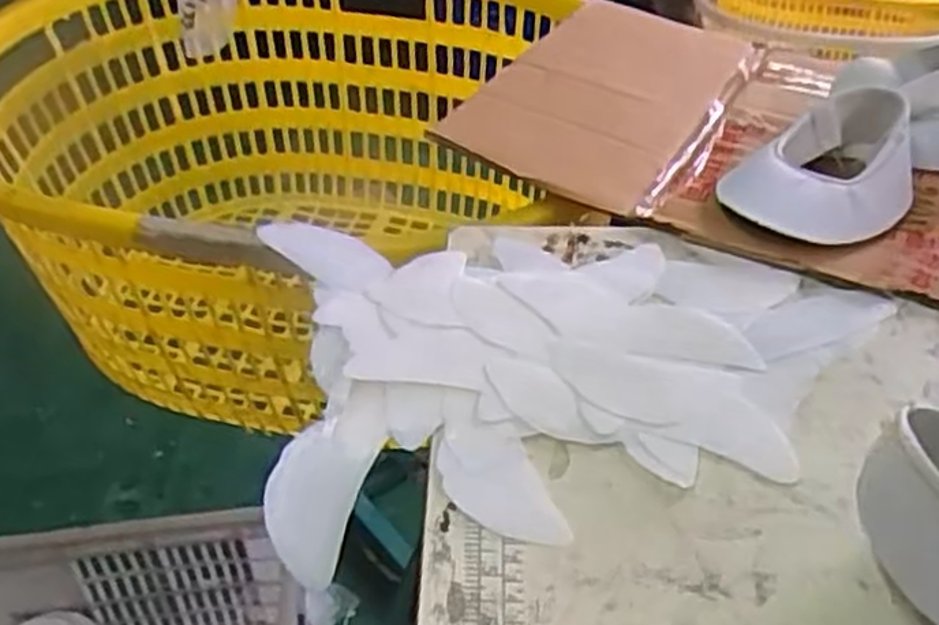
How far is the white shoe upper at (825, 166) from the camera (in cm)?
62.3
